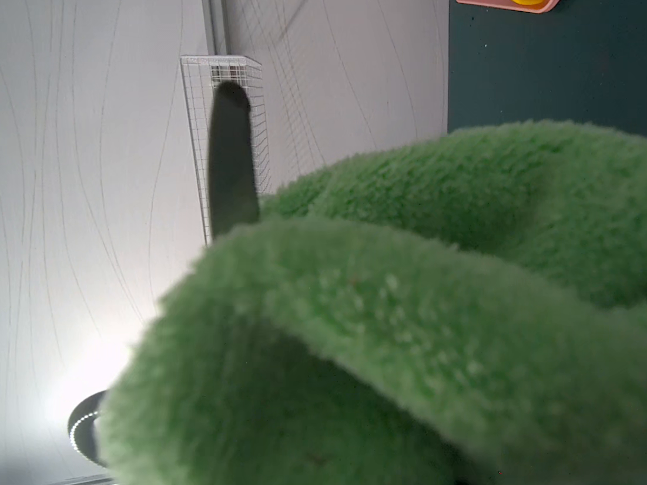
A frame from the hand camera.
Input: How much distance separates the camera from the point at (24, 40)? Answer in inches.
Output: roughly 26.7 inches
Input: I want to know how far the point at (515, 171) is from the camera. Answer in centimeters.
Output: roughly 6.4 centimeters
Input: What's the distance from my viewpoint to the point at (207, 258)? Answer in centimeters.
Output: roughly 6.7 centimeters
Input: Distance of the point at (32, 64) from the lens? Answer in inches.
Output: roughly 27.1 inches
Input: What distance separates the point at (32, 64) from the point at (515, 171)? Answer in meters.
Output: roughly 0.824 meters
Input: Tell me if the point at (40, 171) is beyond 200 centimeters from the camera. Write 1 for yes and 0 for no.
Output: 0
